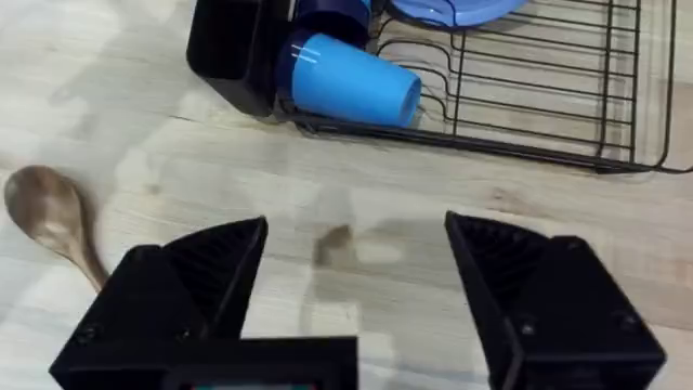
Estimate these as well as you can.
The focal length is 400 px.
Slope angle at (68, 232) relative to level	6 degrees
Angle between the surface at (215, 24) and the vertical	6 degrees
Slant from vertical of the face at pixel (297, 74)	62 degrees
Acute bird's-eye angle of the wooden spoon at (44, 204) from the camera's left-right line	43 degrees
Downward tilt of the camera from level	83 degrees
